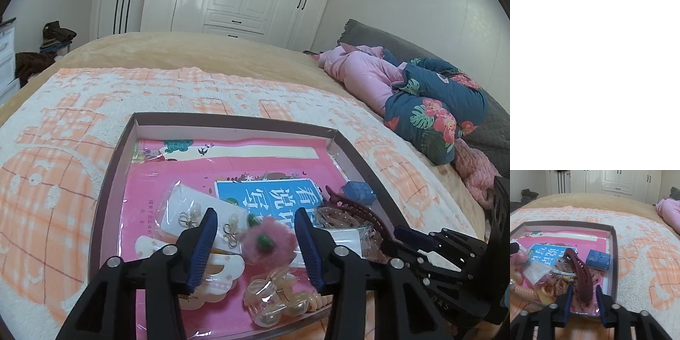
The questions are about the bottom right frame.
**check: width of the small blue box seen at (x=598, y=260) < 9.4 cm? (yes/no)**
Yes

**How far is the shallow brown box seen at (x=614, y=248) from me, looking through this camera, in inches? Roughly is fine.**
Approximately 7 in.

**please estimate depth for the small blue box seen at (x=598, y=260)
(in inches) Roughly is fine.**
Somewhere near 7 in.

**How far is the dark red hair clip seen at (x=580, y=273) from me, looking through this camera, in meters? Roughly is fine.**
Around 0.13 m.

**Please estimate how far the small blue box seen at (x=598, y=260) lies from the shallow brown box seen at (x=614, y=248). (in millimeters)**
About 48 mm.

